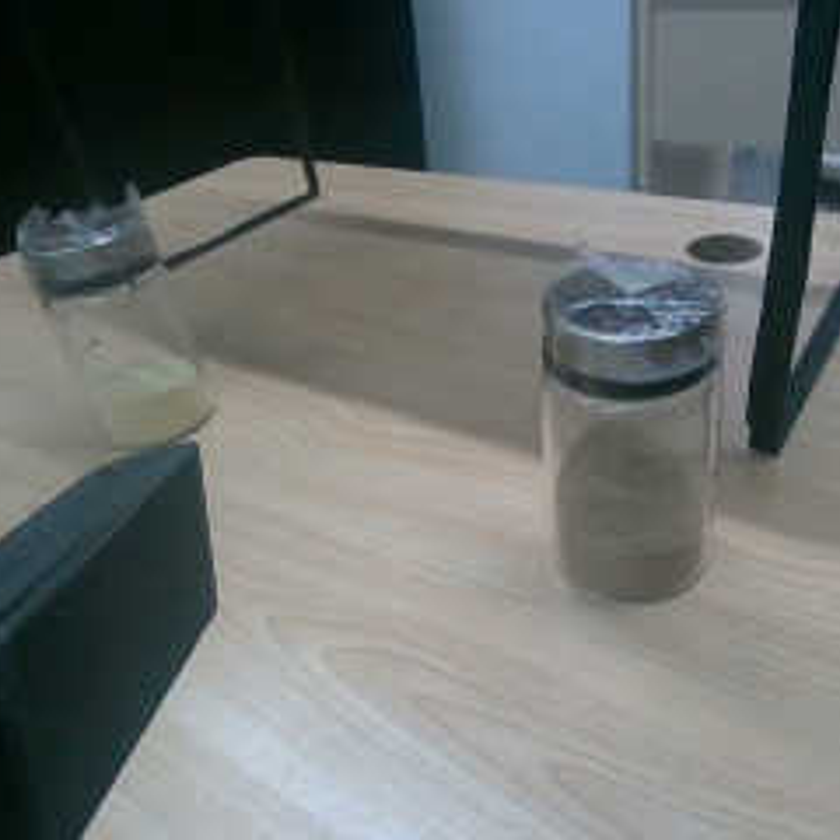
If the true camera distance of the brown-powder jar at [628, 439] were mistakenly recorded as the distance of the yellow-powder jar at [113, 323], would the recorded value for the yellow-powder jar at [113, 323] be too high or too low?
too low
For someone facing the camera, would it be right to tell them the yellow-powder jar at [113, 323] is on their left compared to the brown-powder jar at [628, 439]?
no
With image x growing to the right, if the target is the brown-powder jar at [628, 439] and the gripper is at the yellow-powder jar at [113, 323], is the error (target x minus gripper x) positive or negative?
positive
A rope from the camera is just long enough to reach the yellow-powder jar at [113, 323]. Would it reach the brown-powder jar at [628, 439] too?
yes
